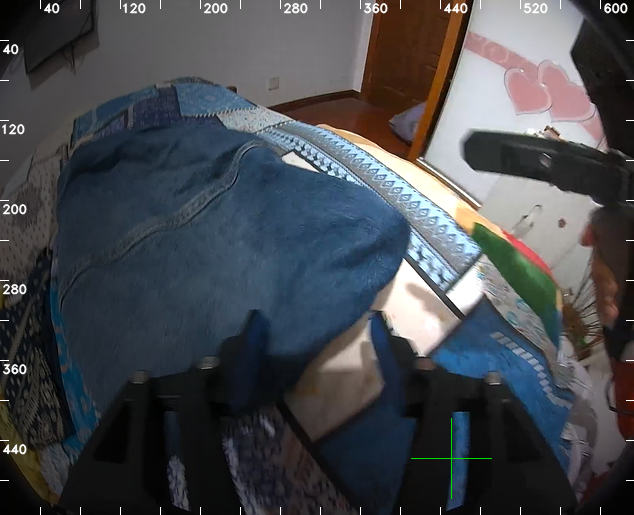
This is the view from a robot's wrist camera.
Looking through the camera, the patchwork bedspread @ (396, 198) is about eleven inches away.
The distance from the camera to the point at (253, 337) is four inches.
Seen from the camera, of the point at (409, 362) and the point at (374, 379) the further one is the point at (374, 379).
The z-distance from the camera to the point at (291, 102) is sixty-two inches.
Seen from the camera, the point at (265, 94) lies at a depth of fifty-four inches.
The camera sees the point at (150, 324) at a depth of four inches.
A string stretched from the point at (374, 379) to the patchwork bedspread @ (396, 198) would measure eight inches.
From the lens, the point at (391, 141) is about fifty-six inches away.
